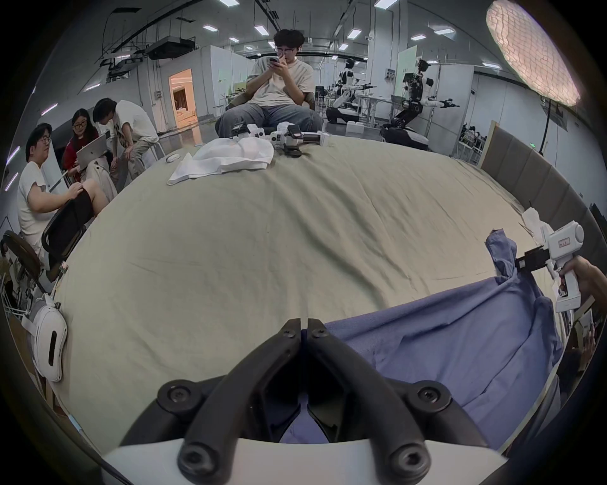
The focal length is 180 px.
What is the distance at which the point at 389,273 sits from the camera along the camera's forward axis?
0.769 ft

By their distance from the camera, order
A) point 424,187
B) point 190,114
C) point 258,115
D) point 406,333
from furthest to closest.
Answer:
1. point 190,114
2. point 258,115
3. point 424,187
4. point 406,333

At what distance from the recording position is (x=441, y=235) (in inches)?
11.57

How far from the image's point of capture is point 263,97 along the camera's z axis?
0.95m

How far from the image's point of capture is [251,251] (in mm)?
257

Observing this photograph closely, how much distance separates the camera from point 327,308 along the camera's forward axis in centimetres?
20.2

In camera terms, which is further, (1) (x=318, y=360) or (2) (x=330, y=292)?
(2) (x=330, y=292)

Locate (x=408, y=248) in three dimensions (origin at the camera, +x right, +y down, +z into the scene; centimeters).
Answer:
(17.5, 1.0, 26.7)

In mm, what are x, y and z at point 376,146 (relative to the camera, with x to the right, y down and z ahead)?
(315, -418, 669)

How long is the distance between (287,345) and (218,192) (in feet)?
1.28

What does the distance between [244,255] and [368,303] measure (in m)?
0.18

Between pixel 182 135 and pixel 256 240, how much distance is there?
5452 mm

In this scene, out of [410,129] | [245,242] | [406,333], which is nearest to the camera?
[406,333]

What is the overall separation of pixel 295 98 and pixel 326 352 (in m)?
1.44

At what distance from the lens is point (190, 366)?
0.14 metres

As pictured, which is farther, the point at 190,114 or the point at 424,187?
the point at 190,114

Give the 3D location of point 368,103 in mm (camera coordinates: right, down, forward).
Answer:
(1375, -2981, 2903)

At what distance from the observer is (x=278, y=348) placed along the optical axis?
2.99 inches

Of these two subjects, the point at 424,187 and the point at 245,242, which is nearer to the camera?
the point at 245,242

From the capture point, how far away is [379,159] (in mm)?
550

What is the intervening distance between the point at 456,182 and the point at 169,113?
25.870ft

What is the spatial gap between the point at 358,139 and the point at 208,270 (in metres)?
0.84

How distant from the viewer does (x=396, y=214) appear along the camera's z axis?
329mm
